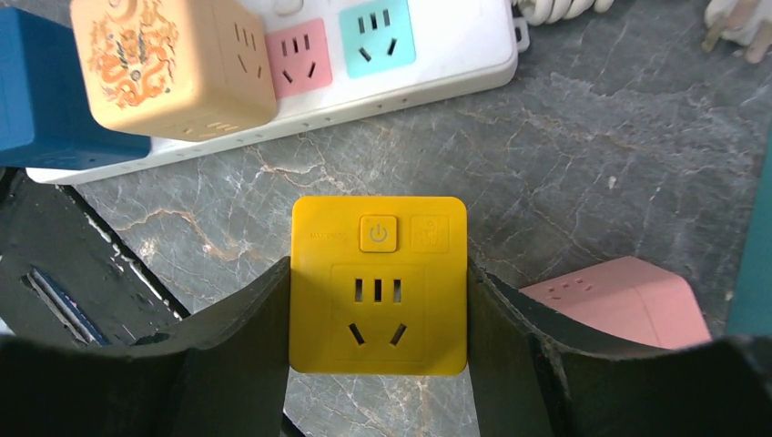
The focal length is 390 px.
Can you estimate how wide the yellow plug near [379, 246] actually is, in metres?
0.057 meters
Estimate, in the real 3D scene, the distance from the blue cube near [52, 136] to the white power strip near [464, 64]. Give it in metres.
0.185 meters
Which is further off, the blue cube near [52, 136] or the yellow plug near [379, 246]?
the blue cube
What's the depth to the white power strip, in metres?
0.174 meters
